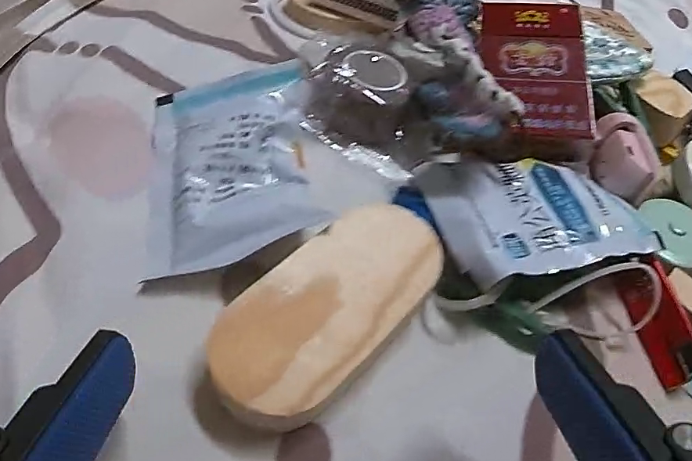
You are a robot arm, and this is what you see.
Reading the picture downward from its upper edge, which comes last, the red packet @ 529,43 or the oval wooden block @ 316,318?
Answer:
The oval wooden block
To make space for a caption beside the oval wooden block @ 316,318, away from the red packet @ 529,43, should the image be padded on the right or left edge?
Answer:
Left
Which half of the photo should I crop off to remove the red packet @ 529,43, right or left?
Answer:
Right
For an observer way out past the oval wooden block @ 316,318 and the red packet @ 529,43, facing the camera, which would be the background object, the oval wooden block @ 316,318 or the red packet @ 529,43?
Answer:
The oval wooden block
